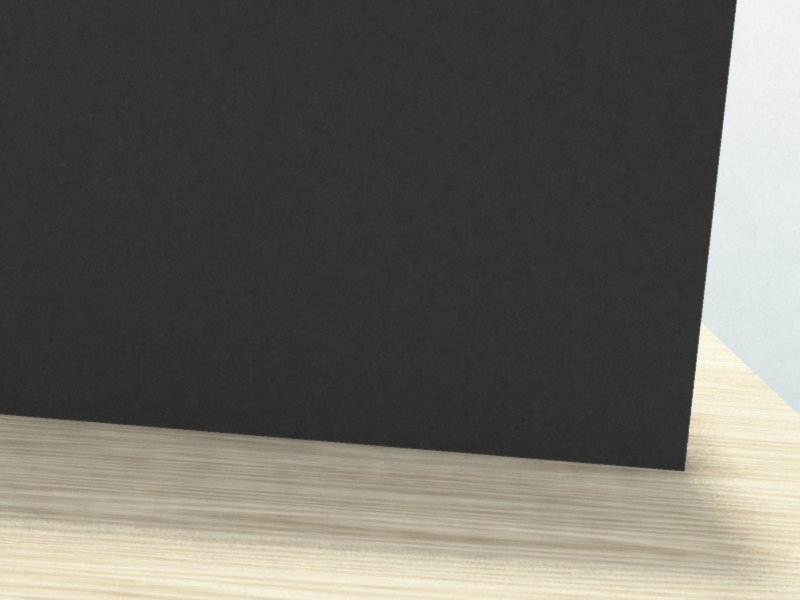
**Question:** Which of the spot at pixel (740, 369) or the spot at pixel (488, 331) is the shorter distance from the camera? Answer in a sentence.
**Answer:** Between the spot at pixel (740, 369) and the spot at pixel (488, 331), the lens is nearest to the spot at pixel (488, 331).

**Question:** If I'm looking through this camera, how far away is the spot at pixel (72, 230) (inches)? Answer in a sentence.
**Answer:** Measured from the camera, the spot at pixel (72, 230) is 26.4 inches away.

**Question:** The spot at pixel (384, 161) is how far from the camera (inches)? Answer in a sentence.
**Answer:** In camera coordinates, the spot at pixel (384, 161) has a depth of 26.3 inches.

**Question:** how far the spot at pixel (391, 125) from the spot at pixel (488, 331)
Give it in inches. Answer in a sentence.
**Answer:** The estimated distance from the spot at pixel (488, 331) to the spot at pixel (391, 125) is 3.1 inches.

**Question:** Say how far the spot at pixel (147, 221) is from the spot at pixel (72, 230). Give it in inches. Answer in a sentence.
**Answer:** The straight-line distance between the spot at pixel (147, 221) and the spot at pixel (72, 230) is 1.0 inches.

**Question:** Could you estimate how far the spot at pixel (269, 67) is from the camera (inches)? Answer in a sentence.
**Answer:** The camera sees the spot at pixel (269, 67) at a depth of 26.1 inches.

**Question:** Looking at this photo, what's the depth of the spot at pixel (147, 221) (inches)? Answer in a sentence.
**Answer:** The range from the camera to the spot at pixel (147, 221) is 26.4 inches.

